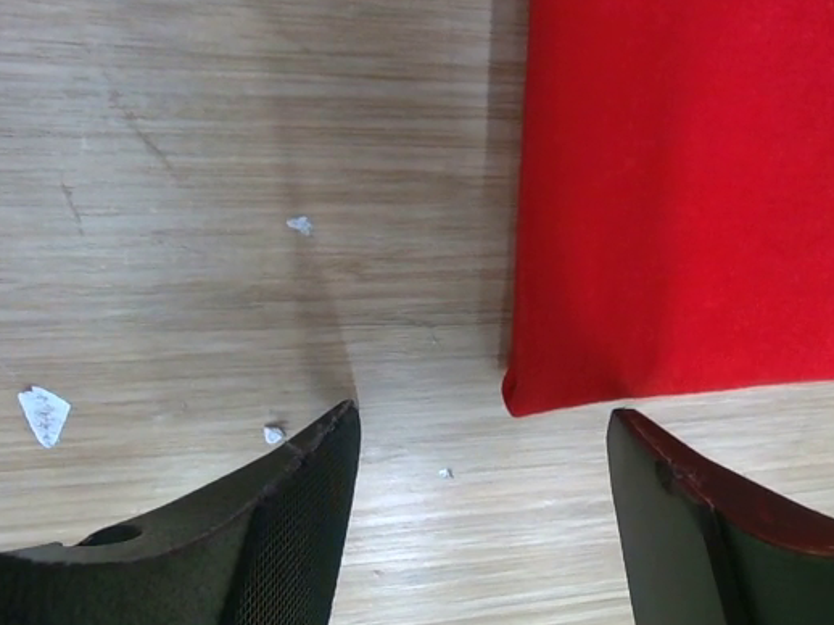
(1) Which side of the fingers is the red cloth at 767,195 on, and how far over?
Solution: 6.0 cm right.
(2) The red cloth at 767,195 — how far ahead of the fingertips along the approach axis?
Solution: About 2.8 cm.
